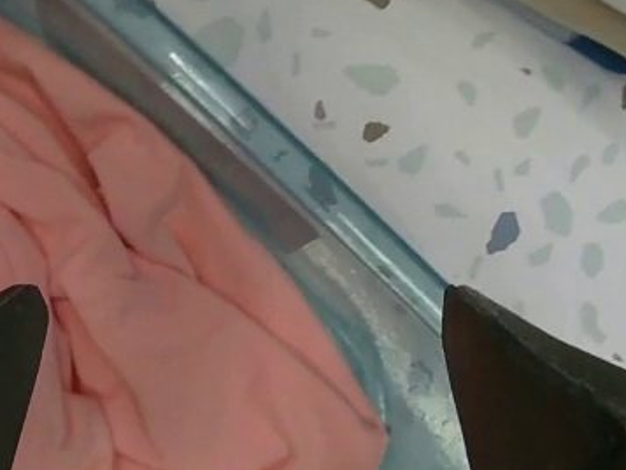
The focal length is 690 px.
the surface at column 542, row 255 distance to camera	12.4 inches.
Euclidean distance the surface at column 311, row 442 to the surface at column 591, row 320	5.6 inches.
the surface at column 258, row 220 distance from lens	9.8 inches.
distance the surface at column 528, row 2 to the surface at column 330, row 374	6.9 inches.
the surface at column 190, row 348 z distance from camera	9.9 inches.
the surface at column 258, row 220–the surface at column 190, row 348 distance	2.1 inches.
